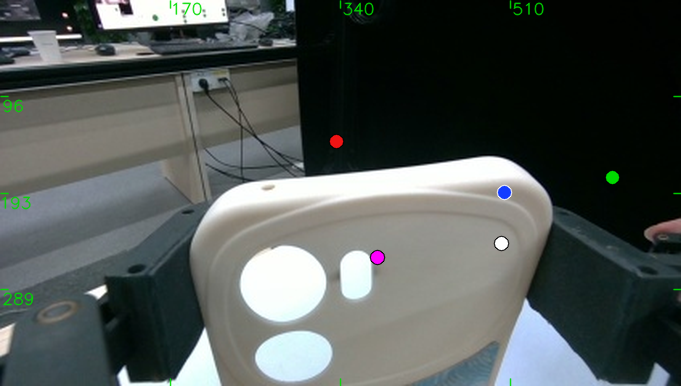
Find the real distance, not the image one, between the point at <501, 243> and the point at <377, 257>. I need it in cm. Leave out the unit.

3.0

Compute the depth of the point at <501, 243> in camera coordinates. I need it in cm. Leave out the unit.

8.2

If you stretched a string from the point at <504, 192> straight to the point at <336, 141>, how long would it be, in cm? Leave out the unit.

142.3

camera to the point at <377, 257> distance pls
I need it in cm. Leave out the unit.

7.9

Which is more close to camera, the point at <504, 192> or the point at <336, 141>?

point at <504, 192>

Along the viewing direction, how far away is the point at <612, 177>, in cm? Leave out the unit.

84.6

